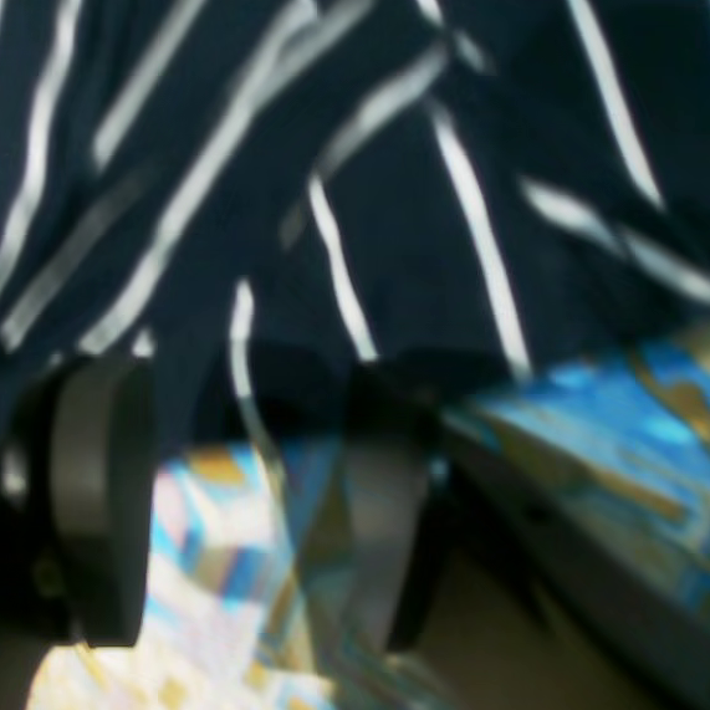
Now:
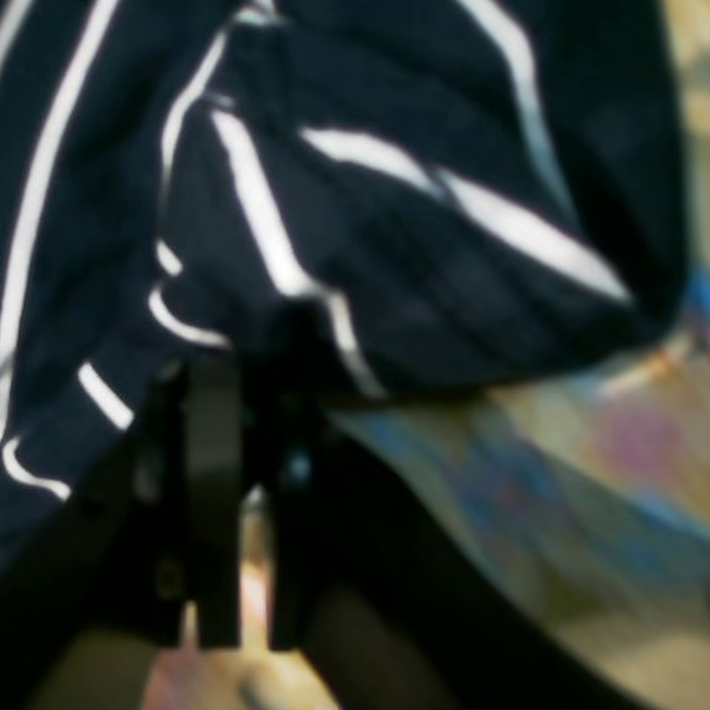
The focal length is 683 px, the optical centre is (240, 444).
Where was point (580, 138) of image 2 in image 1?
moved
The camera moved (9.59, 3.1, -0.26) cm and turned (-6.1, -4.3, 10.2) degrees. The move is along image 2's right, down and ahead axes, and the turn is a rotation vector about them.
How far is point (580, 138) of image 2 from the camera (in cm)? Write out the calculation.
Match in image 1: it moved, so can't triangulate
Estimated depth ≈ 9.9 cm
